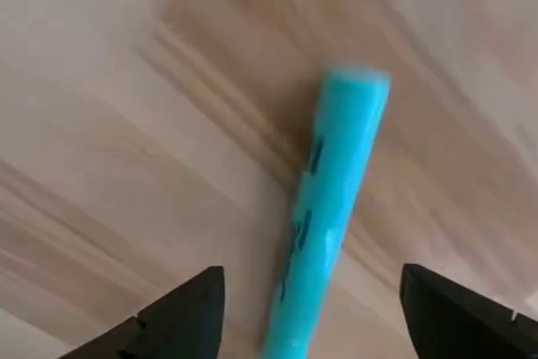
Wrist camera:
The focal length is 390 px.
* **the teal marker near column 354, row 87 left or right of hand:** Right.
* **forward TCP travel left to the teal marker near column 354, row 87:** 19mm.
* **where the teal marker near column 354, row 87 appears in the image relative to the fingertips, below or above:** Above.
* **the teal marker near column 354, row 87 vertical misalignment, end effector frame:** Up 51mm.
